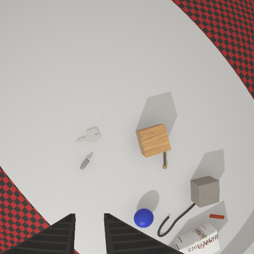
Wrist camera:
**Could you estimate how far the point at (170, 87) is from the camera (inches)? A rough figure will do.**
17

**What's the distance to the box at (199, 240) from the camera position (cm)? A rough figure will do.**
39

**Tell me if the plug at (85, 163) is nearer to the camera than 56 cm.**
yep

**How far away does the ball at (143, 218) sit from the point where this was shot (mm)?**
385

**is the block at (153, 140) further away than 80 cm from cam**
nope

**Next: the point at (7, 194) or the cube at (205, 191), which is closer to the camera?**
cube at (205, 191)

